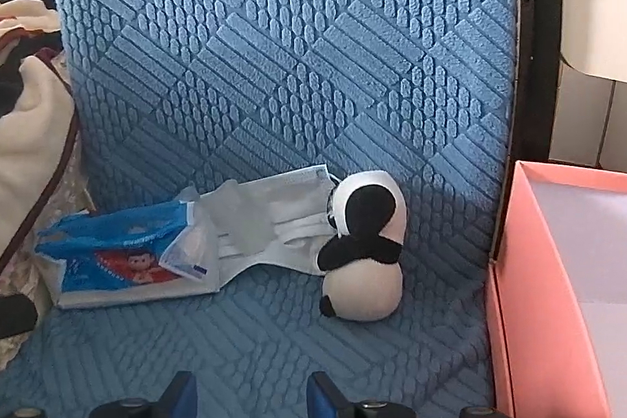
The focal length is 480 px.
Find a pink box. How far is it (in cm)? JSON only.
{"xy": [622, 284], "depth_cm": 30.8}
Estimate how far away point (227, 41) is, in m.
0.330
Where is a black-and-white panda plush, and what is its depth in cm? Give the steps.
Pixel: (359, 257)
Edge pixels: (356, 321), (366, 172)
Span in the image = √((366 − 356)² + (321 − 172)²) = 149 px
Physical span ≈ 10.5 cm
Depth = focal length × physical span ÷ span in the image = 480 × 10.5 ÷ 149 = 33.8 cm
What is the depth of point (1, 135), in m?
0.340
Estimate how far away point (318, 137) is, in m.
0.358
